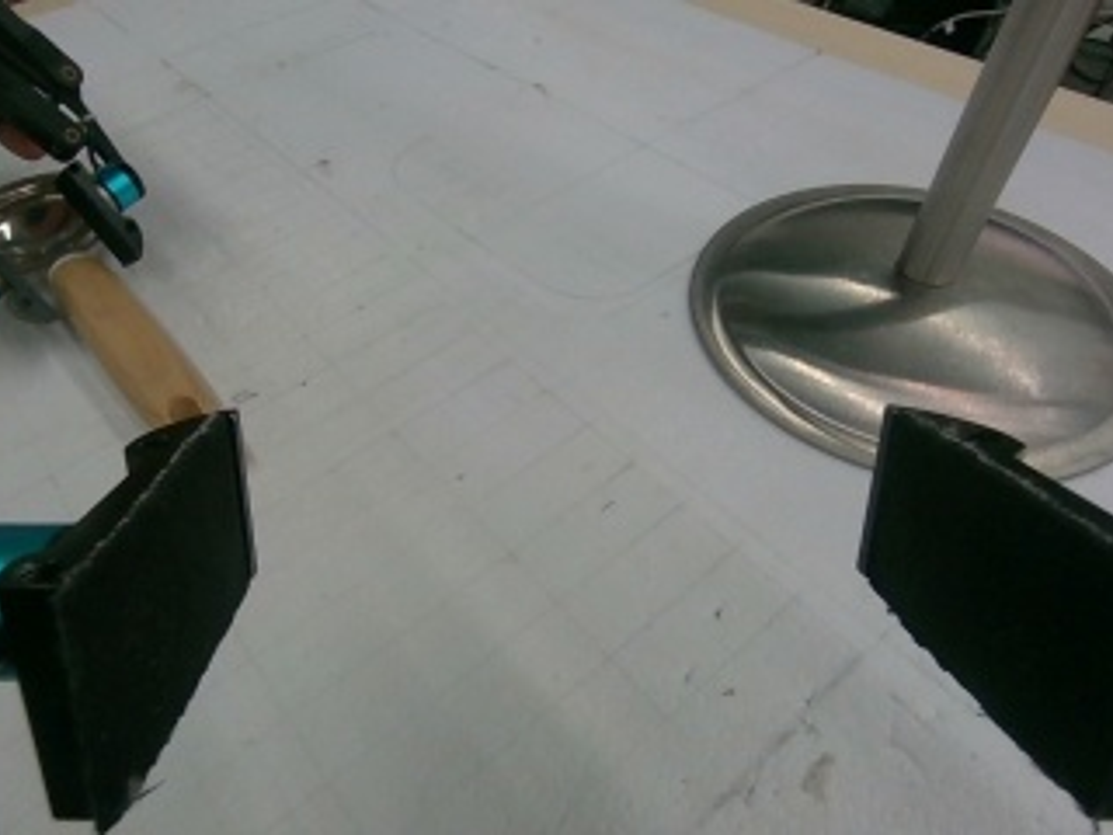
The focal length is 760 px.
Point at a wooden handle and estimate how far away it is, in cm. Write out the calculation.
Pixel: (151, 370)
Endpoints: (101, 364), (159, 320)
Apparent size = sqrt((159 - 101)**2 + (364 - 320)**2) = 73 px
Real size ~ 2.4 cm
Distance = focal length * real size / apparent size = 760 * 2.4 / 73 = 25.0 cm
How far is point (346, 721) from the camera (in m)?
0.181
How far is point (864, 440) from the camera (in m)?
0.219
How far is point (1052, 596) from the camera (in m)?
0.070
